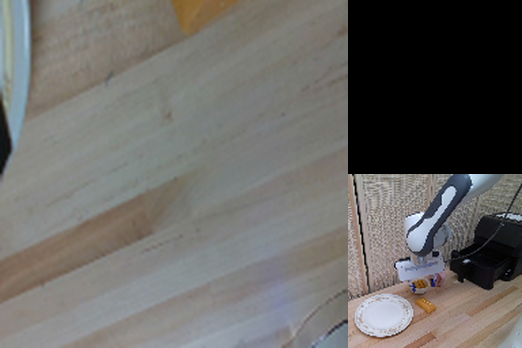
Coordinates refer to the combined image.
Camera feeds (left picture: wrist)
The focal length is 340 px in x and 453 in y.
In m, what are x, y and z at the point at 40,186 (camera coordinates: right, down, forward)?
(-0.088, 0.006, 0.225)

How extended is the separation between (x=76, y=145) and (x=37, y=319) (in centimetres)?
15.5

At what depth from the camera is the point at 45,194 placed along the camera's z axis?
230 mm

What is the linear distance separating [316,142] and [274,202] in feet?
0.155

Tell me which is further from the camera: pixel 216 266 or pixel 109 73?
pixel 216 266

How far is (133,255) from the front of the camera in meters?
0.276

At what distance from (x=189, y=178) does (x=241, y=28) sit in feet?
0.277

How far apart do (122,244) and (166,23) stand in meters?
0.138

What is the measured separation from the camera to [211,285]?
31.3 centimetres

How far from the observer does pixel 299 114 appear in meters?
0.220

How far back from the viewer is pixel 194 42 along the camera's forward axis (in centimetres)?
18.5

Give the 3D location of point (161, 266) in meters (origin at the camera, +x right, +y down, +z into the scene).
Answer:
(-0.011, 0.059, 0.288)

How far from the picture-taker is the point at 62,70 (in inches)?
7.25

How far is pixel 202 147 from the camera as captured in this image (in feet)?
0.736

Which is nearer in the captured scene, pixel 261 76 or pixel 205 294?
pixel 261 76

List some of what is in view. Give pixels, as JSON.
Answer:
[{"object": "bread", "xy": [205, 9]}]

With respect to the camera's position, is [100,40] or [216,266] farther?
[216,266]

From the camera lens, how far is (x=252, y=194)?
0.254 metres
